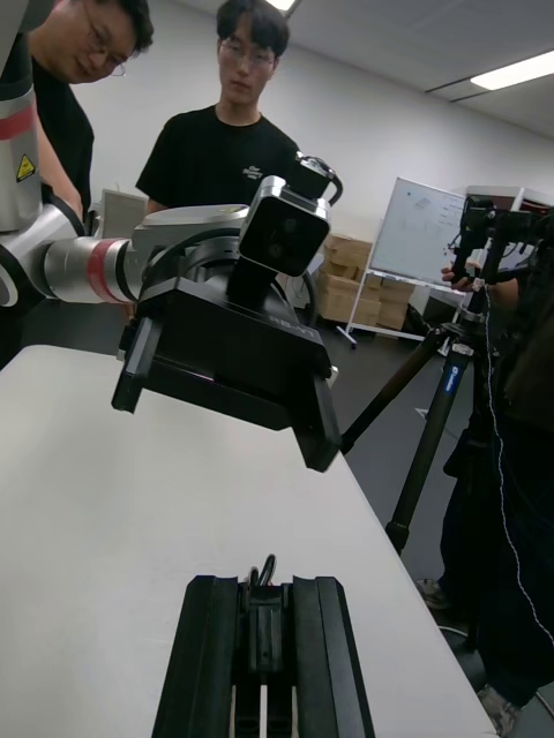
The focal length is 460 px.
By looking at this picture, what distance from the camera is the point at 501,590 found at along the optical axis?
3.943 feet

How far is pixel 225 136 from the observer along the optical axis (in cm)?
138.8

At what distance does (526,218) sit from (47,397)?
3.293ft

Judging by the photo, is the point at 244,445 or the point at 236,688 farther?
the point at 244,445

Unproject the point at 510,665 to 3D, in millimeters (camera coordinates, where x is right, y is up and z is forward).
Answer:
(657, -810, 1226)

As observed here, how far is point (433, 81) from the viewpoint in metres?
4.67

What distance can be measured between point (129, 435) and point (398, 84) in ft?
17.48

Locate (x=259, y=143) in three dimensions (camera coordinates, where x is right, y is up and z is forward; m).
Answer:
(-0.036, 0.709, 1.410)

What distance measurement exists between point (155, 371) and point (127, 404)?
6.5 centimetres

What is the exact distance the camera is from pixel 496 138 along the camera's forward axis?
5.16 m

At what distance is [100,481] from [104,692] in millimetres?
325

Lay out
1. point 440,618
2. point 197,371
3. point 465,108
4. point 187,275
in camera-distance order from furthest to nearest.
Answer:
point 465,108 > point 440,618 > point 187,275 > point 197,371

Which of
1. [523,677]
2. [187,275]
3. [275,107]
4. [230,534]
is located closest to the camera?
[187,275]

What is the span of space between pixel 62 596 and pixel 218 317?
16.77 inches

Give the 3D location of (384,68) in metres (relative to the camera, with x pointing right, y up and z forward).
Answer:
(1.176, 3.108, 4.616)

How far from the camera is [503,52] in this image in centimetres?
386.0

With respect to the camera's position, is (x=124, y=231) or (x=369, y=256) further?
(x=369, y=256)

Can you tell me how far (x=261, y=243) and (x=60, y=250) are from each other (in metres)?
0.30

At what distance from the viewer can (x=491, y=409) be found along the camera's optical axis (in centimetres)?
93.3

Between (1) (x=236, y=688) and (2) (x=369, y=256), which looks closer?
(1) (x=236, y=688)

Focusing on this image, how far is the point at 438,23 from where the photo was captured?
3.68m

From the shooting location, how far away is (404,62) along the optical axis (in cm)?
443.0

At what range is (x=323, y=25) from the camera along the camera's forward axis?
4.13 m
